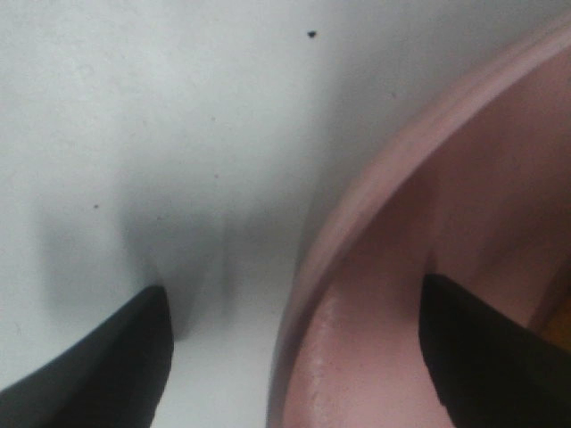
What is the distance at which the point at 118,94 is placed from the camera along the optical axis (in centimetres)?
9.1

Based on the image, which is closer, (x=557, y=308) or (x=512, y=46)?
(x=512, y=46)

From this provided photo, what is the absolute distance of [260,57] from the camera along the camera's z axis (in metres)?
0.092

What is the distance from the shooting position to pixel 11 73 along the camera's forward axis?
8.7 centimetres

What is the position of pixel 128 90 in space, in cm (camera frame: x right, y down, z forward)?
(-3.2, -2.2, 9.1)

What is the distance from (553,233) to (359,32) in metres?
0.073

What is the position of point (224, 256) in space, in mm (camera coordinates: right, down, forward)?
(-15, 14, 108)

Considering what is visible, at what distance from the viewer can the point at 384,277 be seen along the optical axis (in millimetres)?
111

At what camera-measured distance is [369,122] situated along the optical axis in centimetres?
10.0

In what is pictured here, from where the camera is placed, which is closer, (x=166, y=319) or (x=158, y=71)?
(x=158, y=71)

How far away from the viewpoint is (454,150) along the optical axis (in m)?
0.104

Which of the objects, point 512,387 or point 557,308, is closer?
point 512,387

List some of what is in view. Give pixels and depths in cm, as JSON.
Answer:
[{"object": "pink plate", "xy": [357, 205], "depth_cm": 10.7}]

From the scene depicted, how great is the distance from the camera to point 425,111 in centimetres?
10.1

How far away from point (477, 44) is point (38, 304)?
4.55 inches

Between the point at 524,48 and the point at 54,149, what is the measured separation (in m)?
0.102

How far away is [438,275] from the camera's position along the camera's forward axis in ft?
0.368

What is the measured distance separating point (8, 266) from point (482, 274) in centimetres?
11.5
